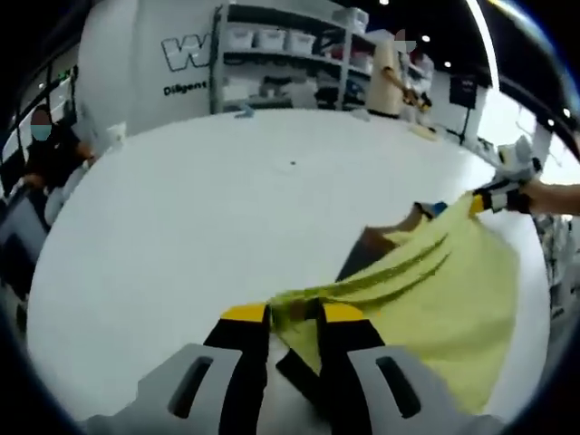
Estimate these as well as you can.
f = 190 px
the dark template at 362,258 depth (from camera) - 6 inches
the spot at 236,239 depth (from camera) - 7 inches
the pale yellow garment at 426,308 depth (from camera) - 5 inches
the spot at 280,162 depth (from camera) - 12 inches
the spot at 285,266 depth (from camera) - 6 inches
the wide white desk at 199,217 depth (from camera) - 8 inches
